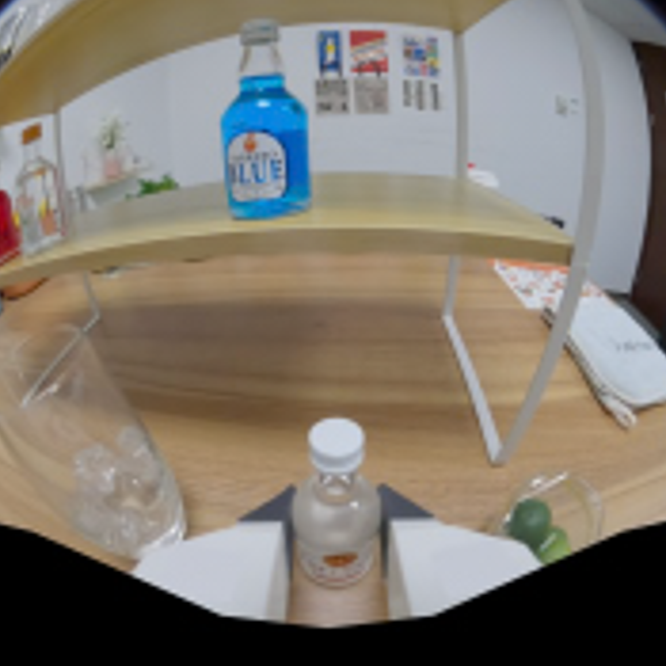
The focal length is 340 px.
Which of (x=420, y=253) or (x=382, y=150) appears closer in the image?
(x=420, y=253)

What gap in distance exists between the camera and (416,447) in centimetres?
22.3

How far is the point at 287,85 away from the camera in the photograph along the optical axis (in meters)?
1.46

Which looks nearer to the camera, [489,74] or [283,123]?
[283,123]

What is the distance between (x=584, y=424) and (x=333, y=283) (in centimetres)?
35.2

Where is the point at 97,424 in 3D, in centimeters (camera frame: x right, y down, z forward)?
(-8.7, 3.4, 9.7)

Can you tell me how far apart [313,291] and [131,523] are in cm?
36.0

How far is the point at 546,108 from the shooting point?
1.34 metres

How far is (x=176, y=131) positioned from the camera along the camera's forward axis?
1.60 meters

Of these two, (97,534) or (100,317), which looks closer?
(97,534)

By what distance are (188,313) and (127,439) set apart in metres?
0.31

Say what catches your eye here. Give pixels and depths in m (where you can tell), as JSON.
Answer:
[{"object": "clear glass", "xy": [89, 443]}, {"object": "blue bottle", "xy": [264, 123], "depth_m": 0.113}, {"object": "small clear dish", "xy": [546, 519]}, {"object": "pale two-level shelf", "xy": [321, 215], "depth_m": 0.140}, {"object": "small clear bottle", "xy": [336, 515]}, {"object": "wooden table", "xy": [283, 367], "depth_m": 0.305}]

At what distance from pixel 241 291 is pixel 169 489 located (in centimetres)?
33.1

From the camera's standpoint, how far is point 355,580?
0.441ft

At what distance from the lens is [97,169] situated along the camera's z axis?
1.07 meters

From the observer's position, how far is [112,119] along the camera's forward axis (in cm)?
93.0

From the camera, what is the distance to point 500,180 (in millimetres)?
1674

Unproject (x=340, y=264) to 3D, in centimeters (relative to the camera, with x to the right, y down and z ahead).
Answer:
(1.2, -10.6, 50.9)
